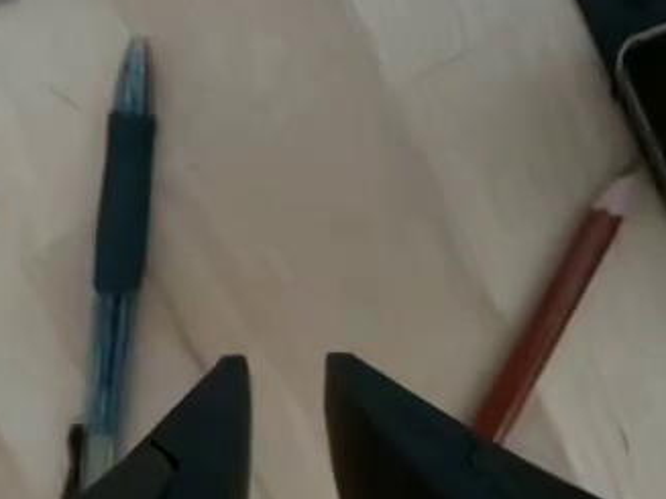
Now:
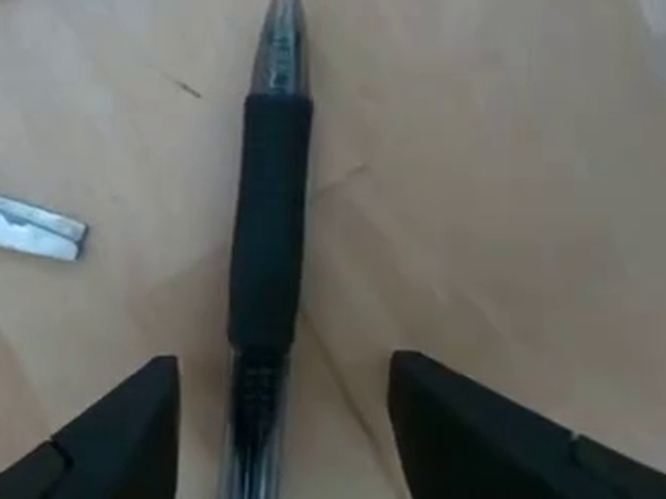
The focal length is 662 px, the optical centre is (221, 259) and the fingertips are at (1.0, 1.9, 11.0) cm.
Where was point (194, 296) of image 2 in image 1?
[68, 254]
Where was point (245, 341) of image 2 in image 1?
[105, 288]
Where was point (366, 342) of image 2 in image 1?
[193, 289]
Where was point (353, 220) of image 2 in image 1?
[185, 200]
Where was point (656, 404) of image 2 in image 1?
[384, 336]
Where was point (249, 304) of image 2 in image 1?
[109, 261]
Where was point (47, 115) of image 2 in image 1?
out of view
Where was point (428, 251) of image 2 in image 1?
[237, 225]
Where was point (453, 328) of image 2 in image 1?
[253, 280]
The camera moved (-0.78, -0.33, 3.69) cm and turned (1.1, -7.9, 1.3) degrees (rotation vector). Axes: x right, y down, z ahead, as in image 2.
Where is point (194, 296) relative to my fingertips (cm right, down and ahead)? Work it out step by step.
Match in image 1: (68, 254)
Lens distortion: small
Corrected for the turn = (68, 254) rotated by (-1.1, 7.9, -1.3) degrees = (162, 269)
Disparity in x = 162 - 194 = -32 px
Pixels from centre = 162 - 221 = -59 px
Depth = (focal length × move right - pixels from centre × move ahead) / disparity = (662 × (-0.78) - (-59) × 3.69) / (-32) = (-516.36 - (-217.71)) / (-32) = -298.65 / (-32) = 9.3 cm
Right of the camera = (x - centre x) × depth / focal length = (194 - 221) × 9.3 / 662 = -0.4 cm
Down from the camera = (y - centre y) × depth / focal length = (296 - 259) × 9.3 / 662 = 0.5 cm
From the fingertips = (right, down, depth) - fingertips = (-0.4, 0.5, 9.3) - (1.0, 1.9, 11.0) = (-1.4, -1.4, -1.7) cm
Between the fingers? no
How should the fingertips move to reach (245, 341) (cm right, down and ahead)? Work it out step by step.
Match in image 1: (105, 288)
Lens distortion: small
Corrected for the turn = (105, 288) rotated by (-1.1, 7.9, -1.3) degrees = (198, 302)
Disparity in x = 198 - 245 = -47 px
Pixels from centre = 198 - 221 = -23 px
Depth = (focal length × move right - pixels from centre × move ahead) / disparity = (662 × (-0.78) - (-23) × 3.69) / (-47) = (-516.36 - (-84.87)) / (-47) = -431.49 / (-47) = 9.2 cm
Right of the camera = (x - centre x) × depth / focal length = (245 - 221) × 9.2 / 662 = 0.3 cm
Down from the camera = (y - centre y) × depth / focal length = (341 - 259) × 9.2 / 662 = 1.1 cm
From the fingertips = (right, down, depth) - fingertips = (0.3, 1.1, 9.2) - (1.0, 1.9, 11.0) = (-0.7, -0.8, -1.8) cm
Between the fingers? maybe
